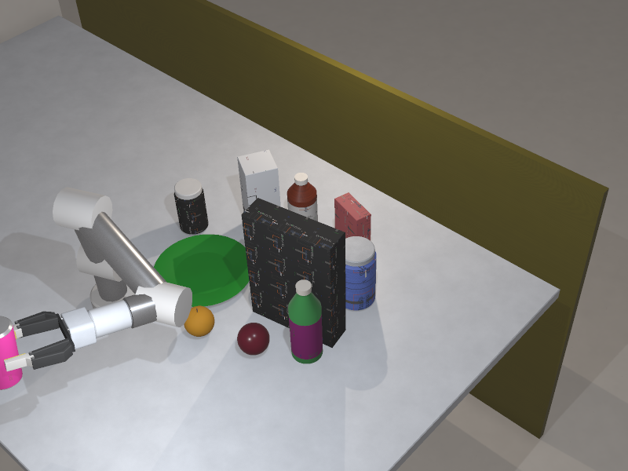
In the real scene, the bottle at (305, 324) and the point at (319, 454) are separated by 0.25 m, point to point.
Comparing the bottle at (305, 324) and the jar at (191, 206), the more distant object is the jar.
The depth of the point at (414, 46) is 3.87 m.
Measured from the camera, the point at (299, 198) sits behind the box at (293, 260) by 0.28 m.
The actual distance between the point at (414, 46) and the box at (293, 260) is close to 2.39 m.
